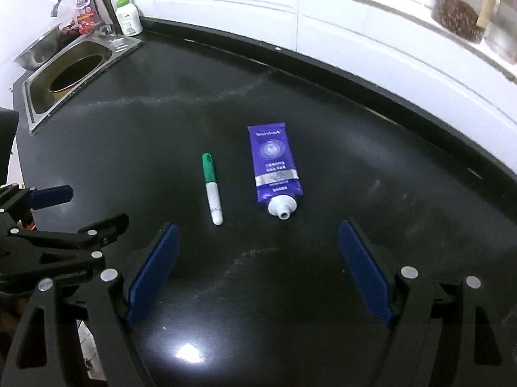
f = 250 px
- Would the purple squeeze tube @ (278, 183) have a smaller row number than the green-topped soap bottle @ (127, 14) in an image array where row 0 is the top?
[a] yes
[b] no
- b
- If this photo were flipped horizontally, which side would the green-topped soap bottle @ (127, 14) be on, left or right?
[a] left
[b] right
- b
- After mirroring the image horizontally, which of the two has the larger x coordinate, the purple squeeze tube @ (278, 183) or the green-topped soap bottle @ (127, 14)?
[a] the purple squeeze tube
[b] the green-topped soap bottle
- b
